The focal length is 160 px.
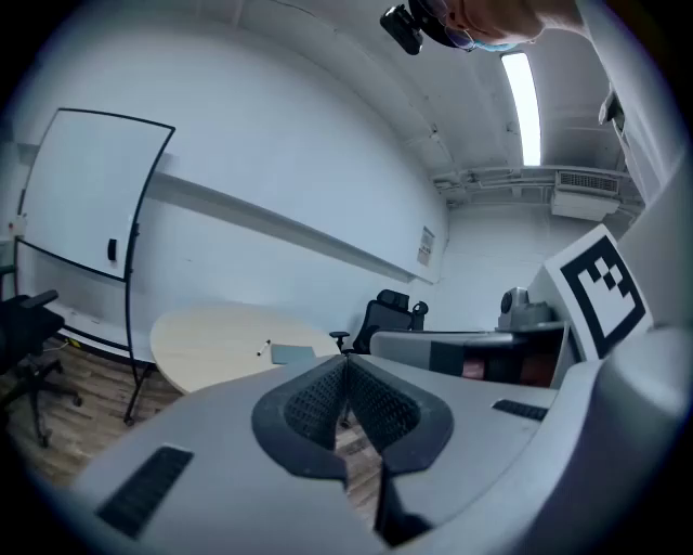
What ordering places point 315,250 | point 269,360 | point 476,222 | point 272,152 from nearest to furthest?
point 269,360
point 272,152
point 315,250
point 476,222

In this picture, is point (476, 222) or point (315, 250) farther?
point (476, 222)

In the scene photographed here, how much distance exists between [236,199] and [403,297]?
73.37 inches

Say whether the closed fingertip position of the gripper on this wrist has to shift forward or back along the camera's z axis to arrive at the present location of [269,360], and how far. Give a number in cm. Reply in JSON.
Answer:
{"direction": "forward", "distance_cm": 57.0}

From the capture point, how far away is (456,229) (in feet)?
10.184

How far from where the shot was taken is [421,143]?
1939 millimetres

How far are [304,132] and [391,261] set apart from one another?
1.794 metres

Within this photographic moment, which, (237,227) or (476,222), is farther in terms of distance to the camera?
(476,222)

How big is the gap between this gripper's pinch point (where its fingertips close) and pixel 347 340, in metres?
2.178

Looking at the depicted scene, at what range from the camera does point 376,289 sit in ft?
7.572

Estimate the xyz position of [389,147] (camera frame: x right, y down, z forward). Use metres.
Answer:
(0.577, -1.732, 1.858)

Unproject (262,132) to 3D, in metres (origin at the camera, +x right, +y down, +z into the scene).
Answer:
(-0.688, -1.167, 0.995)

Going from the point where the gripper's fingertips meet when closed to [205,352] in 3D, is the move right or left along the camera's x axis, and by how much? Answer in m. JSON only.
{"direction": "left", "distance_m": 0.626}

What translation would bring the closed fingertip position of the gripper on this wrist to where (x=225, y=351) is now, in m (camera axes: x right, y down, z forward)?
(-0.567, 0.301, 0.504)

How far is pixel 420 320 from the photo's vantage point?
2169 mm

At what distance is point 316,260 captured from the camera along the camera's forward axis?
1688 mm

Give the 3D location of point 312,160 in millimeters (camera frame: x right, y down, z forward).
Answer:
(-316, -1050, 1307)

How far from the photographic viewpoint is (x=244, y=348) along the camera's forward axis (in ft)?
2.281

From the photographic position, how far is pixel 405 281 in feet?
8.958

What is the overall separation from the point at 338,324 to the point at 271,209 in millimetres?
1486

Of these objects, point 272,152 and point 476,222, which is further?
point 476,222

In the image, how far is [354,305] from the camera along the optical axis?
2.109m

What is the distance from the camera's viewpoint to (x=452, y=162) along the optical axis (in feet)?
6.539

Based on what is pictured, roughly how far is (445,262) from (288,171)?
10.904ft

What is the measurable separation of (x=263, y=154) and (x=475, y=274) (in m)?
3.650

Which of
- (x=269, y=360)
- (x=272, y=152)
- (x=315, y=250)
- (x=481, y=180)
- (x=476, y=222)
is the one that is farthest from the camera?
(x=476, y=222)

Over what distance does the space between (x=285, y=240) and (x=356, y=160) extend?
1.169 m
